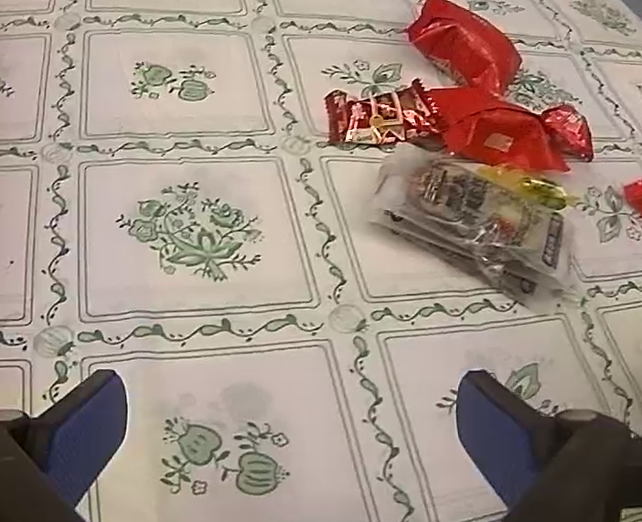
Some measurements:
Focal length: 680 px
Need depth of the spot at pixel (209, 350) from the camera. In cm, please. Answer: It's roughly 22.3 cm from the lens.
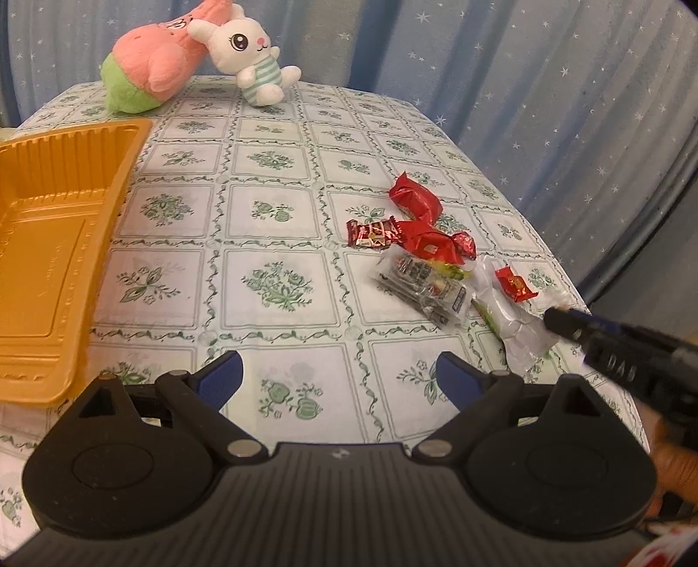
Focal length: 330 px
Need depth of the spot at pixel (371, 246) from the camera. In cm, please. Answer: It's roughly 29.5 cm from the lens.
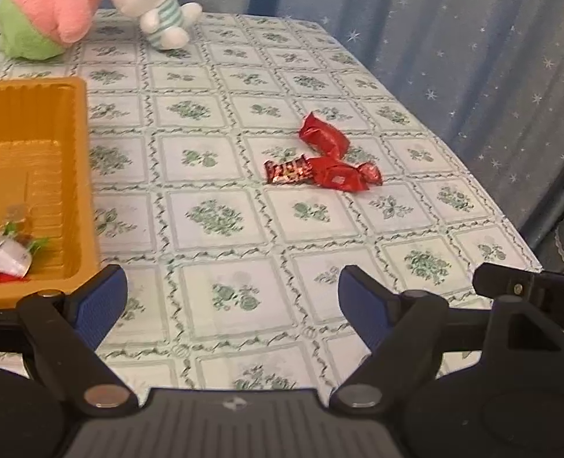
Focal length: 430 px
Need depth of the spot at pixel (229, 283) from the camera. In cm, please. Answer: It's roughly 35.8 cm from the lens.
